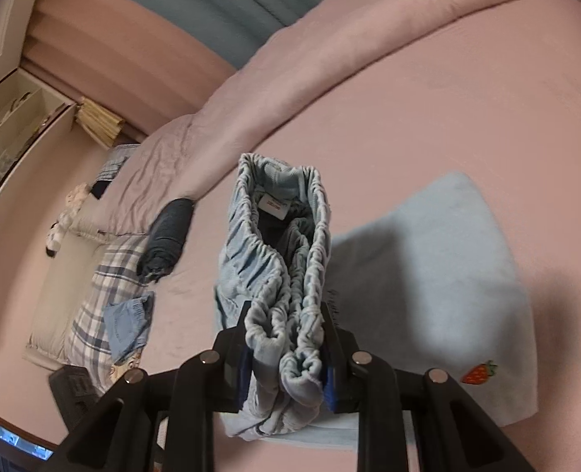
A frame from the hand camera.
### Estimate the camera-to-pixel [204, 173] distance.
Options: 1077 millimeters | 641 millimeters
641 millimeters

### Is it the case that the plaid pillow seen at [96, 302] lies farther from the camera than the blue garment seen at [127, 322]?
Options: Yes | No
Yes

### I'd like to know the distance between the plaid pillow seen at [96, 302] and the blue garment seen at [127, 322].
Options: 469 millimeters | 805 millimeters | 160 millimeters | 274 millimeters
274 millimeters

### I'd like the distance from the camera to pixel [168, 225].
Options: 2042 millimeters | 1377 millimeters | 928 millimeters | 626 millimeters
626 millimeters

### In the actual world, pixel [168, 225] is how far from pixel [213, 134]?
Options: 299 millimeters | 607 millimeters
299 millimeters

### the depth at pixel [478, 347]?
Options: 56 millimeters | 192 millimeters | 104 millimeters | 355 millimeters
104 millimeters

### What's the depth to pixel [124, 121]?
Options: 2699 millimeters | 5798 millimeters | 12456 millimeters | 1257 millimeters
1257 millimeters

